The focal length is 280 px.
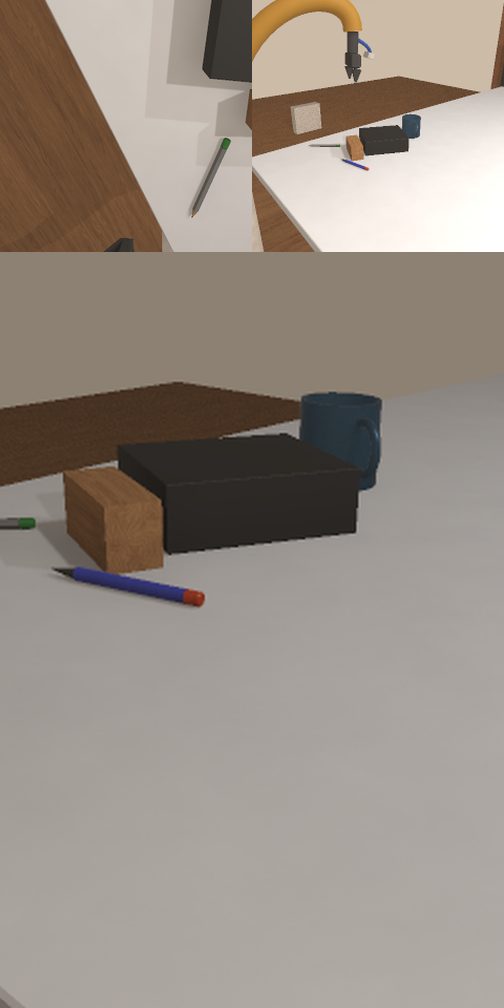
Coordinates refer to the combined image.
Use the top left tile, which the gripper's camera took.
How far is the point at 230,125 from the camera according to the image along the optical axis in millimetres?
340

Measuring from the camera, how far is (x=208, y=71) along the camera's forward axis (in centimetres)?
27.5

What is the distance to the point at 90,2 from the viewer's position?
309mm

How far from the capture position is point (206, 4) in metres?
0.293

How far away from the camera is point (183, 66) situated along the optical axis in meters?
0.321

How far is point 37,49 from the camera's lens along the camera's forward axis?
1194 millimetres

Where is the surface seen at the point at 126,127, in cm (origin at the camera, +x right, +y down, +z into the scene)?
(0.3, 0.2, 35.9)

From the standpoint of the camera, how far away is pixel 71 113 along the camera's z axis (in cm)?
128.0

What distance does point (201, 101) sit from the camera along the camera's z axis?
1.097 ft

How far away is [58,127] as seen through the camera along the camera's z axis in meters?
1.314
